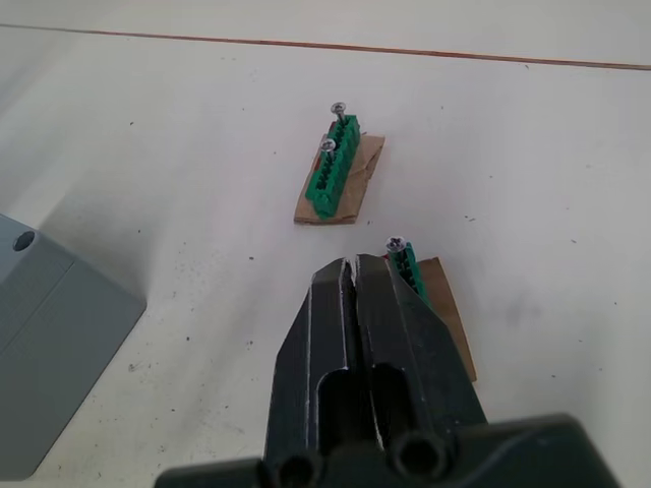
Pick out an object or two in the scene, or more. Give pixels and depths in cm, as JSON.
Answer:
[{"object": "green screw holder", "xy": [410, 271], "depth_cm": 13.1}]

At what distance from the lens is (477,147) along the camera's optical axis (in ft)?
0.540

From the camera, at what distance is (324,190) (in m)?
0.155

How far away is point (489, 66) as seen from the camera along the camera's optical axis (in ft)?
0.616

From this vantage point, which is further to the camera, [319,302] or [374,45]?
[374,45]

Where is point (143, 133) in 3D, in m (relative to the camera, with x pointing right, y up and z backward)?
(-0.099, 0.059, -0.213)

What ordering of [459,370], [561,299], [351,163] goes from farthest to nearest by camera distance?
[351,163] > [561,299] > [459,370]

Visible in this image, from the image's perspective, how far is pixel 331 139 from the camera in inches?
6.39

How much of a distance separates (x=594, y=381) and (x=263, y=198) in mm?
132

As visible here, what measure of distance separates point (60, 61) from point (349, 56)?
217 mm

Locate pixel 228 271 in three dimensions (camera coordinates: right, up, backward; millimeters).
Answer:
(-39, -11, -157)

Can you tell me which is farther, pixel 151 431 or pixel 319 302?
pixel 151 431

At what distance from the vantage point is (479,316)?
0.130 m

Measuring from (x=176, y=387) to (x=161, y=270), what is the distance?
0.052 meters

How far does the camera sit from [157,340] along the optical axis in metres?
0.152

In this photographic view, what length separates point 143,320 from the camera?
158 millimetres

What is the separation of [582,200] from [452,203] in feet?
0.154

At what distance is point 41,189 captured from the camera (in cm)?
21.6
